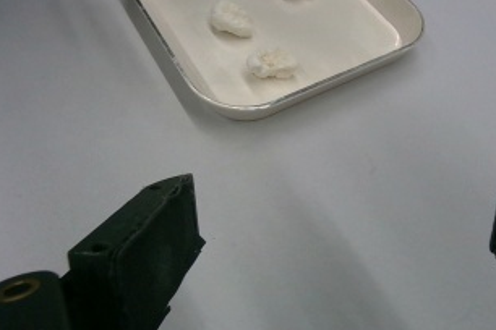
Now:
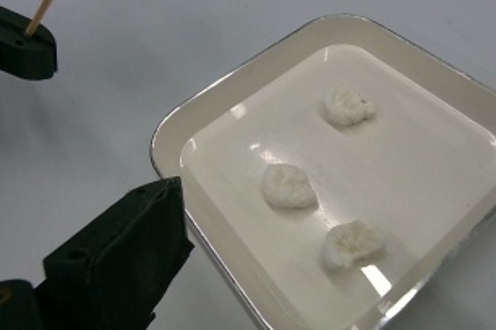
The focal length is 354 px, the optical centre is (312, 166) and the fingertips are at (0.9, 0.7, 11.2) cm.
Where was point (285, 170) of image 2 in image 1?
[231, 4]
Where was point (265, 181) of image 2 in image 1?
[213, 9]
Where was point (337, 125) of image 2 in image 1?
out of view
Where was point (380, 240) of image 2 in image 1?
[293, 61]
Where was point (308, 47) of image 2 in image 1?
out of view
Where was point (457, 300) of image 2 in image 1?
[338, 118]
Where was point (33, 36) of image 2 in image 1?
out of view
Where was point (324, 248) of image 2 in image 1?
[249, 58]
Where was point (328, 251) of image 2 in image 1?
[251, 60]
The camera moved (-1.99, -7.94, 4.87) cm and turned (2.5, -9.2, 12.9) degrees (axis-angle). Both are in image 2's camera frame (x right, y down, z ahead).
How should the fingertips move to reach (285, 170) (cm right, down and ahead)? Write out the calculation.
Match in image 1: (231, 4)
Lens distortion: small
With the camera's turn undone = (231, 4) rotated by (-2.5, 9.2, -12.9) degrees = (259, 42)
Disparity in y = 42 − 170 = -128 px
Pixels from centre = 42 − 166 = -124 px
Depth = (focal length × move down − pixels from centre × move ahead) ÷ disparity = (354 × (-7.94) − (-124) × 4.87) ÷ (-128) = (-2810.76 − (-603.88)) ÷ (-128) = -2206.88 ÷ (-128) = 17.2 cm
Right of the camera = (x − centre x) × depth ÷ focal length = (285 − 312) × 17.2 ÷ 354 = -1.3 cm
Down from the camera = (y − centre y) × depth ÷ focal length = (170 − 166) × 17.2 ÷ 354 = 0.2 cm
Offset = (right, down, depth) − fingertips = (-1.3, 0.2, 17.2) − (0.9, 0.7, 11.2) = (-2.2, -0.5, 6.0) cm
If I closed now, would that point be between the fingertips? no
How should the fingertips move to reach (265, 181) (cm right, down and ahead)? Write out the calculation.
Match in image 1: (213, 9)
Lens distortion: small
With the camera's turn undone = (213, 9) rotated by (-2.5, 9.2, -12.9) degrees = (244, 51)
Disparity in y = 51 − 181 = -130 px
Pixels from centre = 51 − 166 = -115 px
Depth = (focal length × move down − pixels from centre × move ahead) ÷ disparity = (354 × (-7.94) − (-115) × 4.87) ÷ (-130) = (-2810.76 − (-560.05)) ÷ (-130) = -2250.71 ÷ (-130) = 17.3 cm
Right of the camera = (x − centre x) × depth ÷ focal length = (265 − 312) × 17.3 ÷ 354 = -2.3 cm
Down from the camera = (y − centre y) × depth ÷ focal length = (181 − 166) × 17.3 ÷ 354 = 0.7 cm
Offset = (right, down, depth) − fingertips = (-2.3, 0.7, 17.3) − (0.9, 0.7, 11.2) = (-3.2, 0.0, 6.1) cm
If I closed now, would that point be between the fingertips? no
